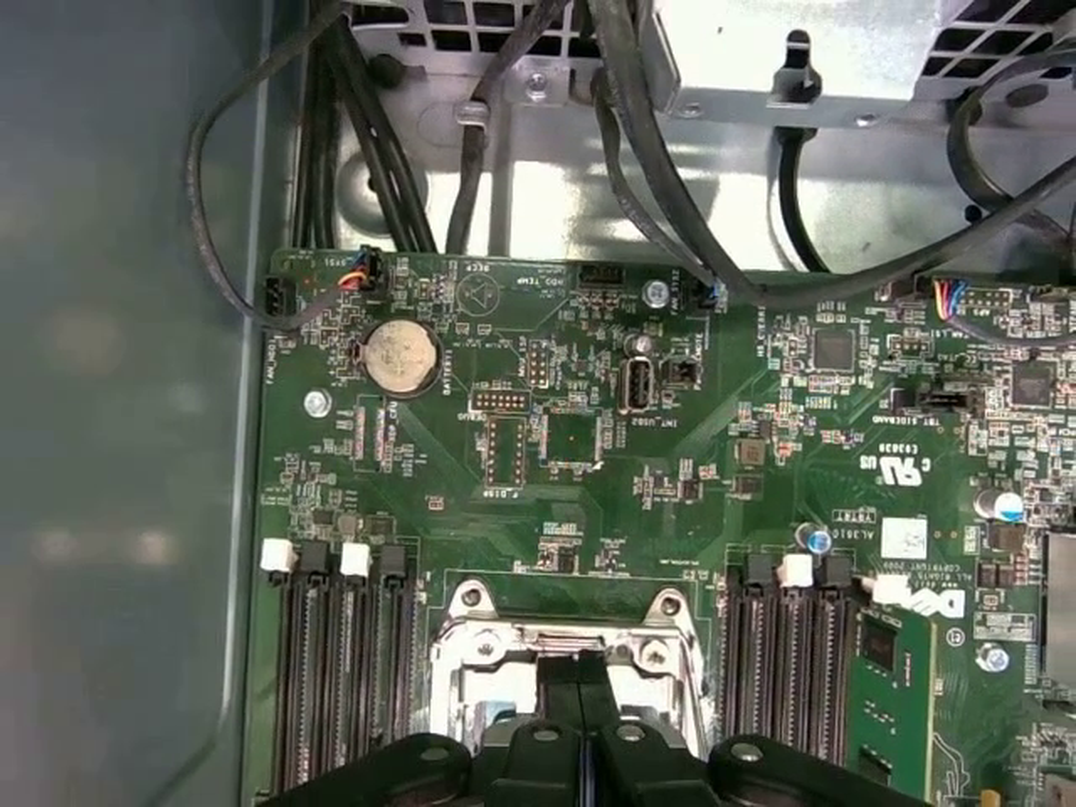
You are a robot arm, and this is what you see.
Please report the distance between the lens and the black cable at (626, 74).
4.8 inches.
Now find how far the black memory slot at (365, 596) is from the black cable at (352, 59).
6.1 inches.
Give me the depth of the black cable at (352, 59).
7.6 inches.
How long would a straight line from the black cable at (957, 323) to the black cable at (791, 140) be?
2.9 inches.
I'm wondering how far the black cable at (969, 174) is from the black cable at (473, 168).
5.5 inches.
